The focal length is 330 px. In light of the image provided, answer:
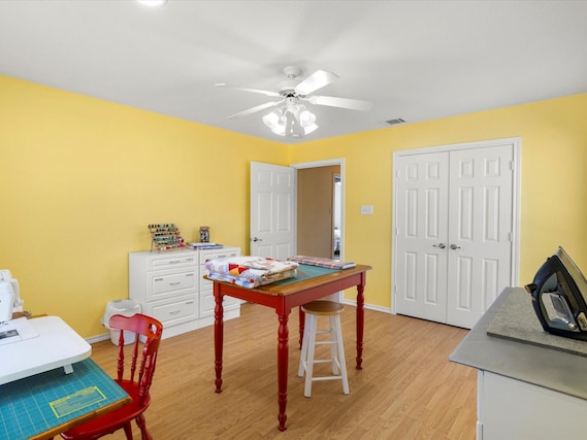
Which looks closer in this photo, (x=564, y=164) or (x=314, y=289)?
(x=314, y=289)

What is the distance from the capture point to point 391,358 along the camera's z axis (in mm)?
3029

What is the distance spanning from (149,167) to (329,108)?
213cm

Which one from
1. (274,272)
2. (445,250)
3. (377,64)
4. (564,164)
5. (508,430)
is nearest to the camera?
(508,430)

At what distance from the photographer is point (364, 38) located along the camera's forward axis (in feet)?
6.97

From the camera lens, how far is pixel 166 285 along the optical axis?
3.45 metres

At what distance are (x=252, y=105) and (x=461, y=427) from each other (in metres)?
3.25

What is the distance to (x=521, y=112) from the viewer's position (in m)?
3.41

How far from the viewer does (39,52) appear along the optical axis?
2.31 m

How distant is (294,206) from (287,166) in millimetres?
681

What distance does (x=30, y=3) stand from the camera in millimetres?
1782

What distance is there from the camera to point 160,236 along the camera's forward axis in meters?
3.68

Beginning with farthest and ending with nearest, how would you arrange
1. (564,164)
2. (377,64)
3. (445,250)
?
(445,250) > (564,164) > (377,64)

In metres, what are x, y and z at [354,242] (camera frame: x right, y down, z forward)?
(0.87, 0.32, 4.68)

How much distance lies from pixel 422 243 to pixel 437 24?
2.67 metres

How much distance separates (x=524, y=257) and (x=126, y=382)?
3.74 meters

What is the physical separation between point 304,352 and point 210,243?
6.40 ft

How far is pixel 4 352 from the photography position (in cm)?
121

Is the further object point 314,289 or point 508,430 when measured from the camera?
point 314,289

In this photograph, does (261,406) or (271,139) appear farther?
(271,139)

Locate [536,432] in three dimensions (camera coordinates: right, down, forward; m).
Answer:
(0.72, 0.63, 0.98)

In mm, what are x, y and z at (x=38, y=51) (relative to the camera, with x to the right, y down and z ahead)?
(-1817, -1206, 2294)

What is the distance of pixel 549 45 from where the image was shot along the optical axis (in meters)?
2.23
